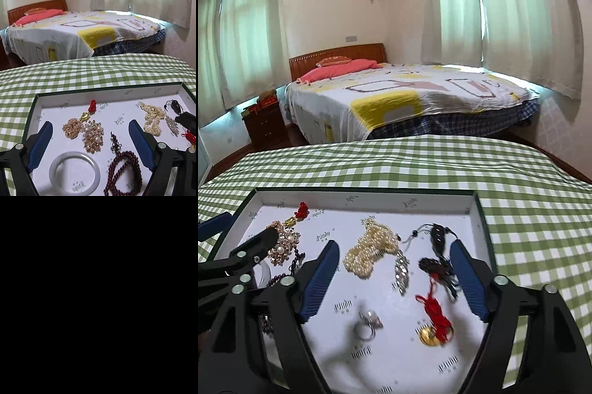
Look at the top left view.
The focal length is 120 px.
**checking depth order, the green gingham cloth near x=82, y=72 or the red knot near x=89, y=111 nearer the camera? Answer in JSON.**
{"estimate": "red knot"}

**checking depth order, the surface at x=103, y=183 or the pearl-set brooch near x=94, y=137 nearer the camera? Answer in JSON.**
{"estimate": "surface at x=103, y=183"}

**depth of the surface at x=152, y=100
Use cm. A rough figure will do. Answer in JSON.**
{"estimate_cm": 23}

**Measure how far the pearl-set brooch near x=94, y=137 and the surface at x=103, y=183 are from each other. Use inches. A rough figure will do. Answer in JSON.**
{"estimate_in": 3}

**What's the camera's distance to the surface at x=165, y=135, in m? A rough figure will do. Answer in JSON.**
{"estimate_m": 0.17}

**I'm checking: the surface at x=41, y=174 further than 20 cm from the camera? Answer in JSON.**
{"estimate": false}

